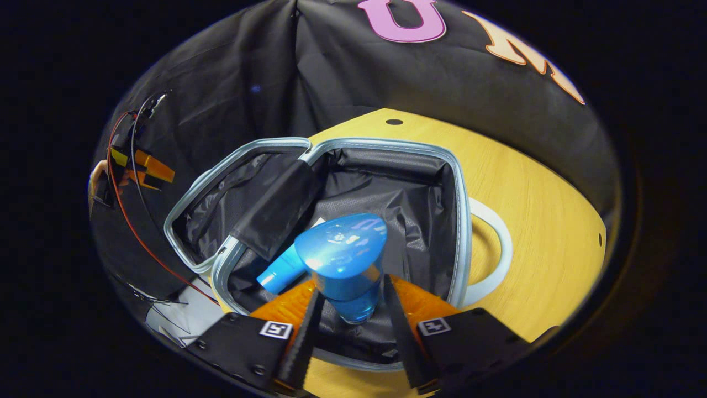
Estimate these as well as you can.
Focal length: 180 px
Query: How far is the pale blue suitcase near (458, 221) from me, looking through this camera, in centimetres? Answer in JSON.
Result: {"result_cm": 15.0}
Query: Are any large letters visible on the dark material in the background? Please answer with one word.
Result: Yes
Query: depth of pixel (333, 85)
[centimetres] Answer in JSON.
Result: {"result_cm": 64.3}
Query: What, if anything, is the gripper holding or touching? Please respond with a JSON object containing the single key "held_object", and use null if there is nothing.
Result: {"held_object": "blue bottle"}
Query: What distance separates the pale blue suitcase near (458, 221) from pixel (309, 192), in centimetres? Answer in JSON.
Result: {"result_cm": 18.9}
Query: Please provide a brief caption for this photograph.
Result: Gripper working over an open case
